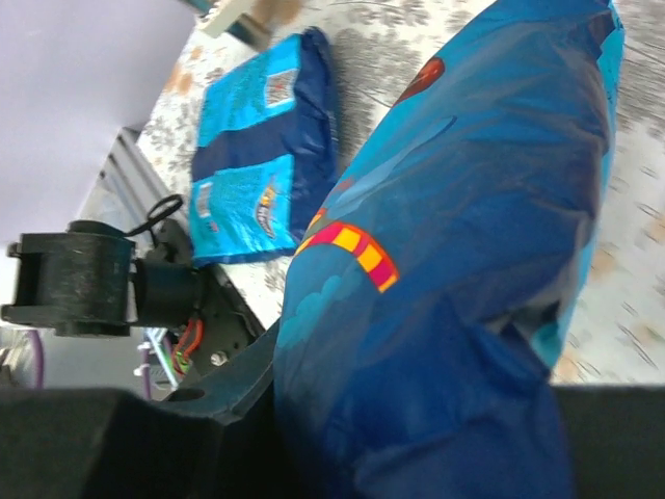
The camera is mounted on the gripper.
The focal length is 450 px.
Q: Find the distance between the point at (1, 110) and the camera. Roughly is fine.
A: The point at (1, 110) sits about 54 centimeters away.
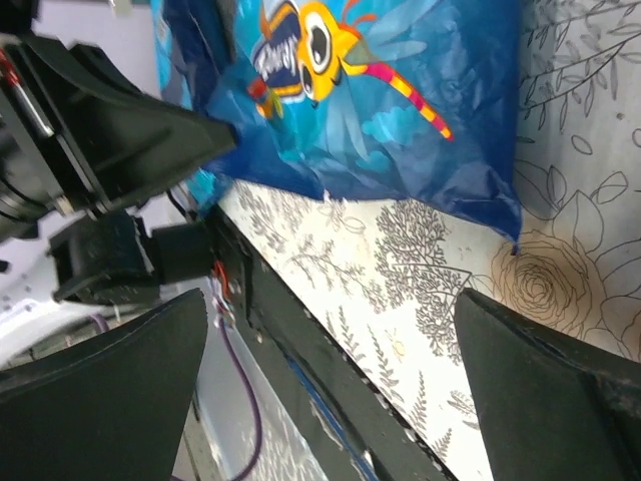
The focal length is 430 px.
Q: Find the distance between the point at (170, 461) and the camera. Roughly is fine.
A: The point at (170, 461) sits about 12 centimeters away.
